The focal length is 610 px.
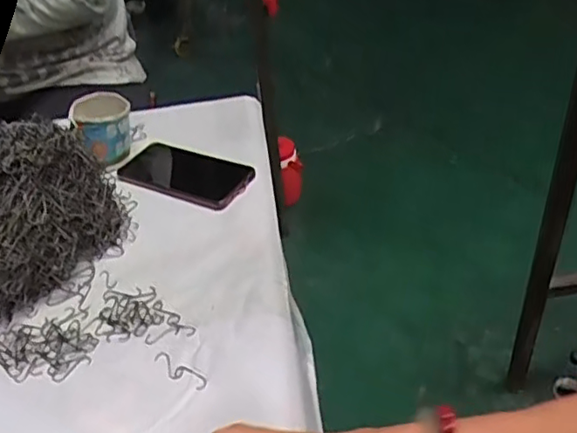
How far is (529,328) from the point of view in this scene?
4.737 ft

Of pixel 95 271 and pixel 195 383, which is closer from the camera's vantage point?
pixel 195 383

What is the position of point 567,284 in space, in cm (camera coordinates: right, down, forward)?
(54.9, 13.3, 119.0)

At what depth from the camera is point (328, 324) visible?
1669 millimetres

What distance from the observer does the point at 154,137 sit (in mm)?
838

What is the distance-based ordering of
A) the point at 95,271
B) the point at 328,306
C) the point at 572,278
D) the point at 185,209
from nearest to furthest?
the point at 95,271, the point at 185,209, the point at 572,278, the point at 328,306

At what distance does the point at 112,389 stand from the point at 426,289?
3.705ft

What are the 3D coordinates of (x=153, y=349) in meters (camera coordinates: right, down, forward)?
(-0.124, 0.122, 0.560)

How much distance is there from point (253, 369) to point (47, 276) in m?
0.230

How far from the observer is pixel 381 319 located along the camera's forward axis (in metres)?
1.601

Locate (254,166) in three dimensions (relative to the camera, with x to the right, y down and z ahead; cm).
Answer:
(-4.2, -6.2, 75.5)

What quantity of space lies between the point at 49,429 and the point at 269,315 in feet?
0.686

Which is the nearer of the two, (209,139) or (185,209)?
(185,209)

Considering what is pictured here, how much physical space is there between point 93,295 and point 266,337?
0.190 metres

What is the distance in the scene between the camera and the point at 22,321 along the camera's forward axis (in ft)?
1.977

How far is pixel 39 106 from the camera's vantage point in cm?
105.2

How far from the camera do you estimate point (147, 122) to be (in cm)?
85.0

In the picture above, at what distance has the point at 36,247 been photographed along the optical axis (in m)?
0.581

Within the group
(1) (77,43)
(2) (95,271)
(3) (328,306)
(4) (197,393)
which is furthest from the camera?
(3) (328,306)

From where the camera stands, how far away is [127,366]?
1.806 feet

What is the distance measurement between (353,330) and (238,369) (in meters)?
1.142

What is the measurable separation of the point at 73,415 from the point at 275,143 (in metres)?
1.271

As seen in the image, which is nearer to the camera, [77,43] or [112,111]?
[112,111]
